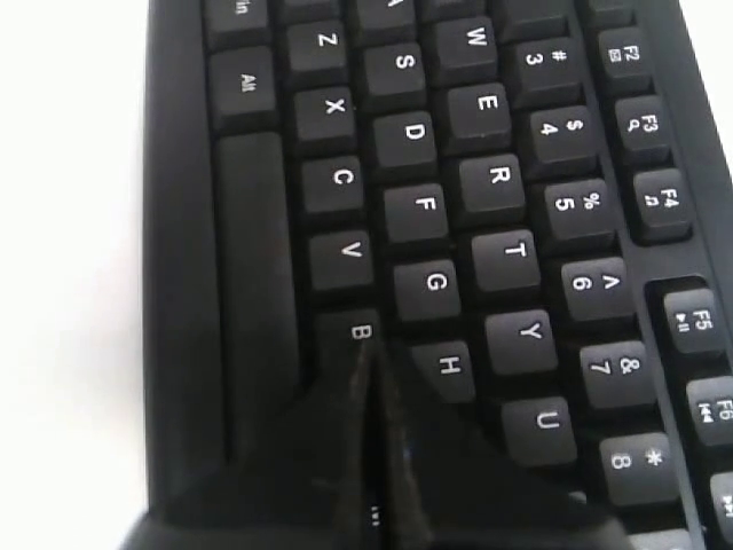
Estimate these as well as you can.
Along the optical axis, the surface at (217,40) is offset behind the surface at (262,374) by 0.8 in.
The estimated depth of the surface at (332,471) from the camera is 2.6 in.
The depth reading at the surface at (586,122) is 5.4 in.
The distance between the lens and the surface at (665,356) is 5.0 in.
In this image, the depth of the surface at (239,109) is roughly 5.7 in.
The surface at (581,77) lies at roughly 5.7 in from the camera.
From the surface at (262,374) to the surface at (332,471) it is 2.6 in.
